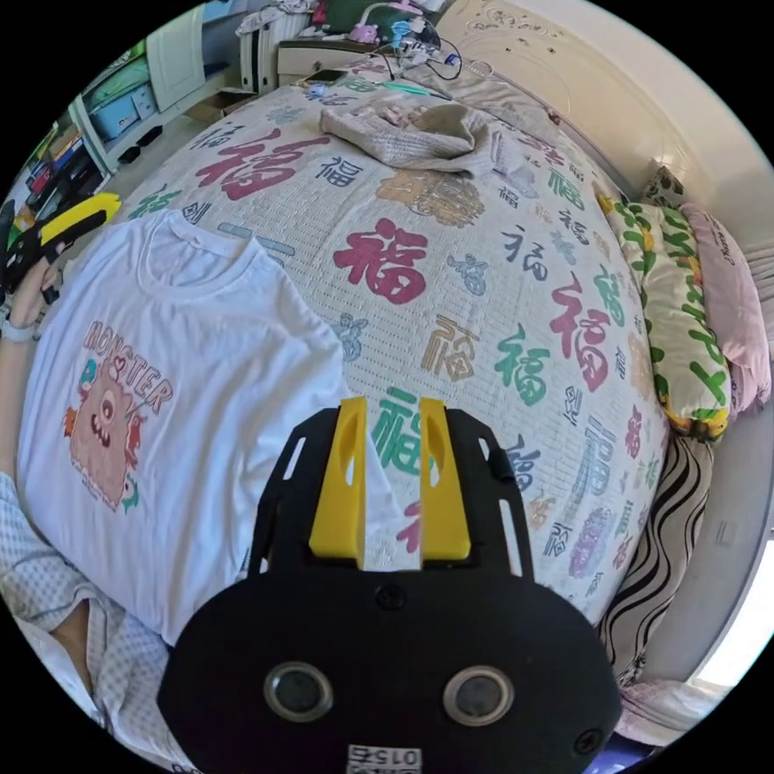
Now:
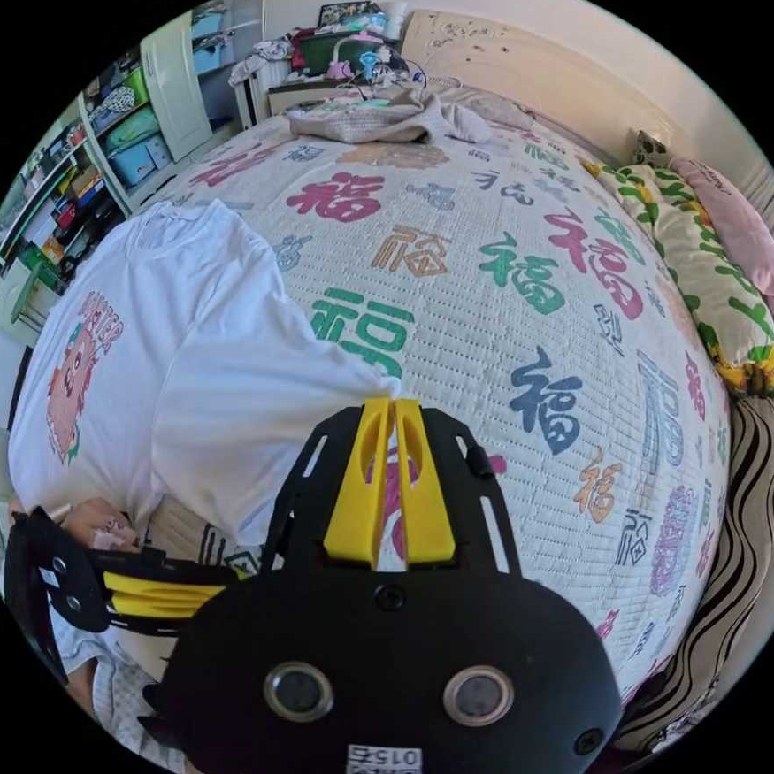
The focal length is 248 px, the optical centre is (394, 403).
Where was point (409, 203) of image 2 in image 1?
[449, 283]
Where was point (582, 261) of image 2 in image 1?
[569, 343]
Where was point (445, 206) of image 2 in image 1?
[478, 290]
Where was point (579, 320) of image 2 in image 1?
[551, 406]
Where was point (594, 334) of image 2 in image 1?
[559, 415]
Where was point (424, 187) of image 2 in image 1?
[462, 261]
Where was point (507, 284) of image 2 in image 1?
[510, 382]
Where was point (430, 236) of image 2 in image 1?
[464, 333]
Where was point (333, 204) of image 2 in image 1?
[381, 273]
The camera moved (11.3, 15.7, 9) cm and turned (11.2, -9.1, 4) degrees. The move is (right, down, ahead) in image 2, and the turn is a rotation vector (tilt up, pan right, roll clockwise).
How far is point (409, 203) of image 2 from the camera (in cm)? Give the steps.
Same point in image 1: (449, 283)
Lens distortion: too large to triangulate
Depth by eye ≈ 28.3 cm
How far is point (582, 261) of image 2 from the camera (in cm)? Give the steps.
Same point in image 1: (569, 343)
Lens distortion: too large to triangulate
Depth by eye ≈ 28.9 cm
